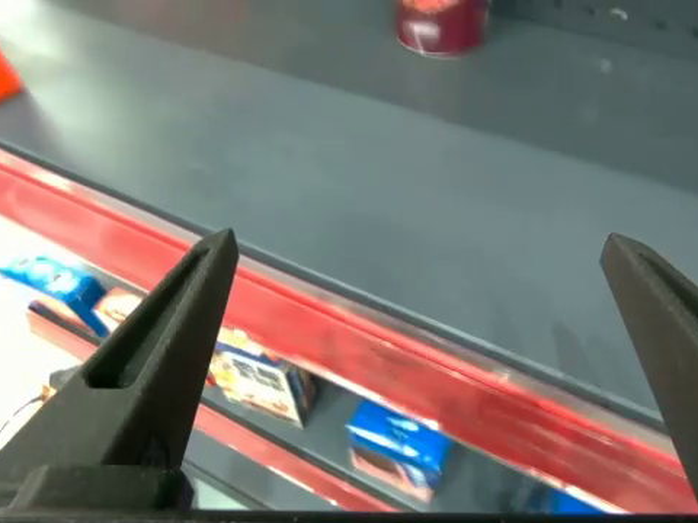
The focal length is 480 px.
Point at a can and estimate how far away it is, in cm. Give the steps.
Position in the image: (441, 23)
Edges: (397, 28), (486, 28)
Size in pixels = 486 − 397 = 89 px
Real size ≈ 6.6 cm
Distance = focal length × real size / size in pixels = 480 × 6.6 / 89 = 35.6 cm
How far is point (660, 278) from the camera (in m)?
0.104
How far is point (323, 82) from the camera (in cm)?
32.4
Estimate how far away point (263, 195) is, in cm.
25.9
